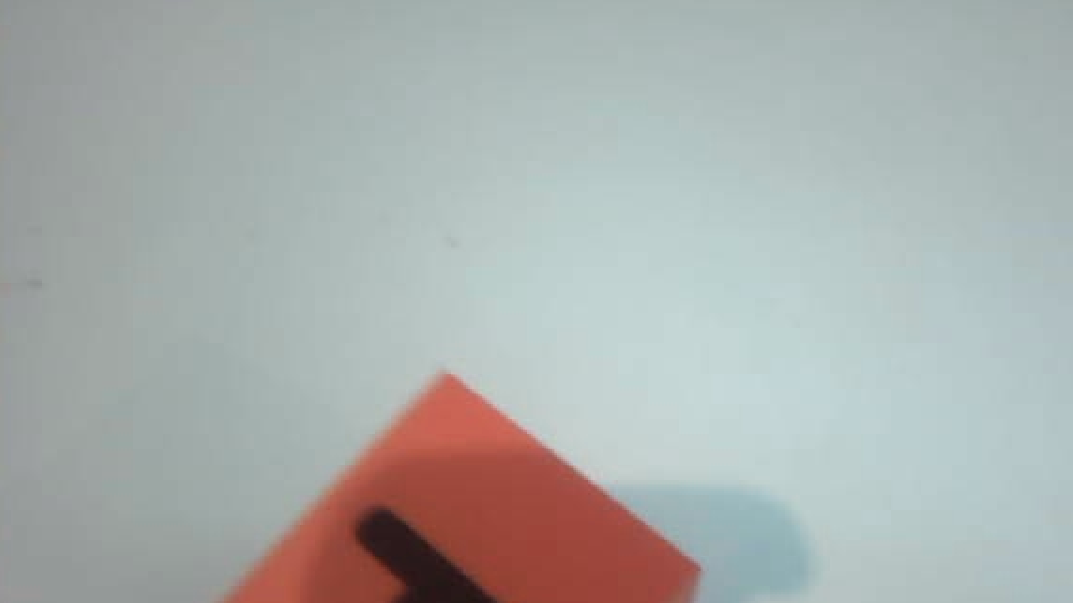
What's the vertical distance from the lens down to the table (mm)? 220 mm
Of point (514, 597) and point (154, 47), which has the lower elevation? point (154, 47)
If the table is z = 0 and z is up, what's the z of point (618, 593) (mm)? 101 mm
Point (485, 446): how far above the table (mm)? 101 mm
